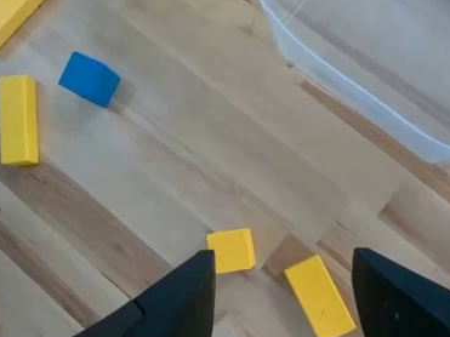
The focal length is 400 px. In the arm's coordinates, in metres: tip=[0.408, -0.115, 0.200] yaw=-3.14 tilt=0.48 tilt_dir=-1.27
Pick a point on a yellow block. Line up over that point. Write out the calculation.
Yellow block: pixel (309, 279)
Spot straight below the gripper: (305, 246)
Gap right in the image ≈ 0.003 m
Gap up in the image ≈ -0.025 m
Image right, in the arm's axes = (cos(yaw), sin(yaw)) = (cos(-3.14), sin(-3.14)) = (-1.000, -0.002)
Image up, in the arm's axes = (-sin(yaw), cos(yaw)) = (0.002, -1.000)
Move = gap right × image right + gap up × image up = 0.003 × (-1.000, -0.002) + (-0.025) × (0.002, -1.000) = (-0.003, 0.025) m
Goal = tip + move = (0.408, -0.115) + (-0.003, 0.025) = (0.405, -0.090) m
Distance to move = √((-0.003)² + 0.025²) = 0.025 m
Lined up before the move (within 0.02 m)? 0.025 ≥ 0.02, so no
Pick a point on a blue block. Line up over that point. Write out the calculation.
Blue block: pixel (89, 79)
Spot straight below the gripper: (305, 246)
Gap right in the image ≈ -0.169 m
Gap up in the image ≈ 0.130 m
Image right, in the arm's axes = (cos(yaw), sin(yaw)) = (cos(-3.14), sin(-3.14)) = (-1.000, -0.002)
Image up, in the arm's axes = (-sin(yaw), cos(yaw)) = (0.002, -1.000)
Move = gap right × image right + gap up × image up = -0.169 × (-1.000, -0.002) + 0.130 × (0.002, -1.000) = (0.169, -0.130) m
Goal = tip + move = (0.408, -0.115) + (0.169, -0.130) = (0.577, -0.245) m
Distance to move = √(0.169² + (-0.130)²) = 0.213 m
Lined up before the move (within 0.02 m)? 0.213 ≥ 0.02, so no
